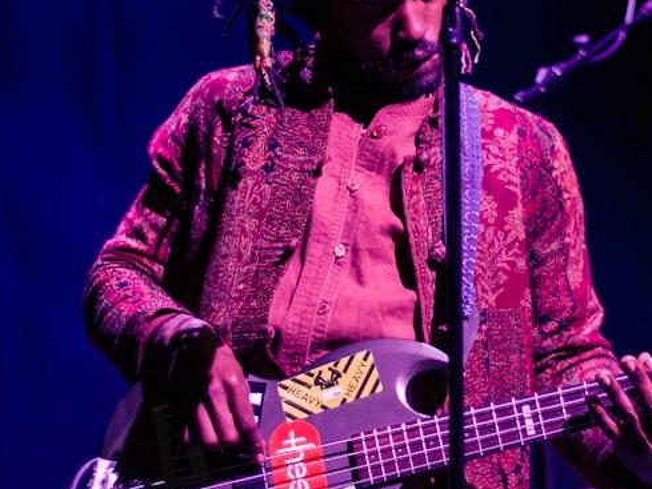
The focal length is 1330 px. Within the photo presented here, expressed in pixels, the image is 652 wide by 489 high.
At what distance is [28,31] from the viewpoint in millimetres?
5538

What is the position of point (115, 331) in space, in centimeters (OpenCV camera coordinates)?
(-38, 16, 244)

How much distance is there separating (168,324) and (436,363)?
0.48 m

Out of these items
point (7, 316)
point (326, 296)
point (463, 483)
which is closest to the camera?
point (463, 483)

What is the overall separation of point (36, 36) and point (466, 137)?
3.48 metres

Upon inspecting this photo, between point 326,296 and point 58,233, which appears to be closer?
point 326,296

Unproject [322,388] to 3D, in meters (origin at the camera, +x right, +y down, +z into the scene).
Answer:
(-0.01, 0.26, 2.38)

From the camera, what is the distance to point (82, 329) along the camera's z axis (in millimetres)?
5513

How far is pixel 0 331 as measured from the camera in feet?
17.9

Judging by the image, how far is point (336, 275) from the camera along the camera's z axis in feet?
8.05

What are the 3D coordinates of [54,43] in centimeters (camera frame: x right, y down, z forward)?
(-113, -84, 558)

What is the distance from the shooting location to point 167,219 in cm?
262

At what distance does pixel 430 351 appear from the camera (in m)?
2.34

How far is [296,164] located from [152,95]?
3.31 meters

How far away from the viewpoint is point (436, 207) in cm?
246

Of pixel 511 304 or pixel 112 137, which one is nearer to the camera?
pixel 511 304

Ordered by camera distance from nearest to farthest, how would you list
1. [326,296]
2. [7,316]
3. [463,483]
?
[463,483]
[326,296]
[7,316]

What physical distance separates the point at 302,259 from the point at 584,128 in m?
4.08

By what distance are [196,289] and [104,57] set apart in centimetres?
321

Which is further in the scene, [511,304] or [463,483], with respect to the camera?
[511,304]

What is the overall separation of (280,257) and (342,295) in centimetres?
14

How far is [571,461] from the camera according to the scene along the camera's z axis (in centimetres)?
256

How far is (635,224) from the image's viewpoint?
20.8 feet
